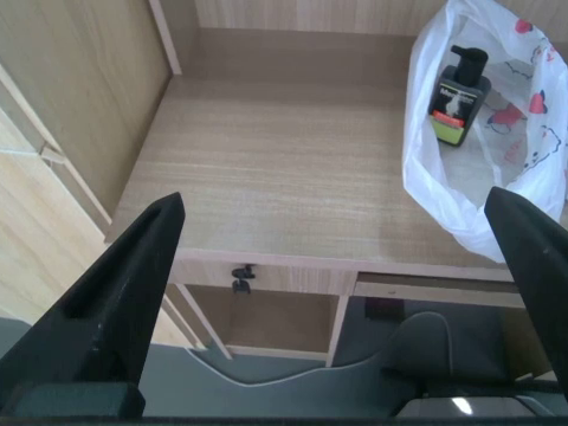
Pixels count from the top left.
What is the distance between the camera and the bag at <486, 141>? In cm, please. 54.2 centimetres
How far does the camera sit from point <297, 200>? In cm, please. 49.5 centimetres
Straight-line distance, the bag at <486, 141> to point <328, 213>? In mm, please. 256 millimetres
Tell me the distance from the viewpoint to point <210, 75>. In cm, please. 64.1 centimetres
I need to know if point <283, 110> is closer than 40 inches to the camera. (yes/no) yes
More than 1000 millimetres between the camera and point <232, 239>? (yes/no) no
